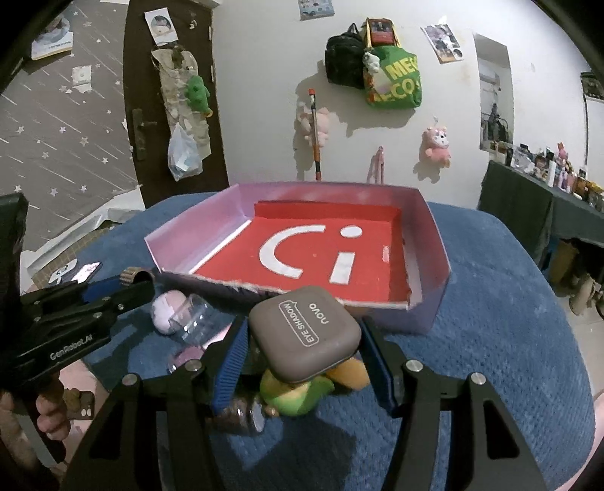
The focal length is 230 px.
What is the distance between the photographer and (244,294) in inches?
7.98

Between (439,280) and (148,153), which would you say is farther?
(148,153)

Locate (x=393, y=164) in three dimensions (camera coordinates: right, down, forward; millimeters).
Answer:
(567, -612, 1270)

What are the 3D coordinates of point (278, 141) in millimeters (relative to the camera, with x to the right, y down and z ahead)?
(-159, -787, 1361)

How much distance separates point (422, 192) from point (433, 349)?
1.438 meters

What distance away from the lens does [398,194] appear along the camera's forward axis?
32.1 centimetres

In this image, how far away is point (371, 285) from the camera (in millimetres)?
235

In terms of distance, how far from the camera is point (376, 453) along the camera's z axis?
103 mm

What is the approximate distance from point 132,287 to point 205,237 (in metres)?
0.208

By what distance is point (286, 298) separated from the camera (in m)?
0.122

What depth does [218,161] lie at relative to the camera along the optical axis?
141.5cm

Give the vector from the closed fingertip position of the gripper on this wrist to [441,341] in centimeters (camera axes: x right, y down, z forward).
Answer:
(12.0, 3.2, 3.8)

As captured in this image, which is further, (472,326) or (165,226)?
(165,226)

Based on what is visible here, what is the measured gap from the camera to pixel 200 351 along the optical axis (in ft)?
0.536

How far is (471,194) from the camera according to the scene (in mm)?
1215

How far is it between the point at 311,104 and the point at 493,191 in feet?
4.052

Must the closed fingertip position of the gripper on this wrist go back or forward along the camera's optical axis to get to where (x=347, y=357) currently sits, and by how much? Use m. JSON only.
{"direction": "back", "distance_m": 0.028}

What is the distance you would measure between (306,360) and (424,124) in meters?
1.501

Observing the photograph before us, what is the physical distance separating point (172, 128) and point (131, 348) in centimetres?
117.6

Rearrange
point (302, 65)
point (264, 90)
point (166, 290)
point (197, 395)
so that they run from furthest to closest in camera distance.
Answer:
point (264, 90) → point (302, 65) → point (166, 290) → point (197, 395)

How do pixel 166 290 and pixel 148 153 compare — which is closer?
pixel 166 290

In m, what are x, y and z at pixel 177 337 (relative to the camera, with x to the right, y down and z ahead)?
(-0.124, 0.075, 0.197)

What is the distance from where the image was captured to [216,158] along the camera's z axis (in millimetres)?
1386

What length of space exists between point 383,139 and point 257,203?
45.85 inches

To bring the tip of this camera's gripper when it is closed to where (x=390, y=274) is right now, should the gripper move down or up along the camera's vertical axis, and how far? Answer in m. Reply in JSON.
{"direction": "up", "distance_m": 0.023}

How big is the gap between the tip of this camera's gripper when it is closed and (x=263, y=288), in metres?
0.070

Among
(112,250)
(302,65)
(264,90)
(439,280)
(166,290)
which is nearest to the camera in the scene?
(439,280)
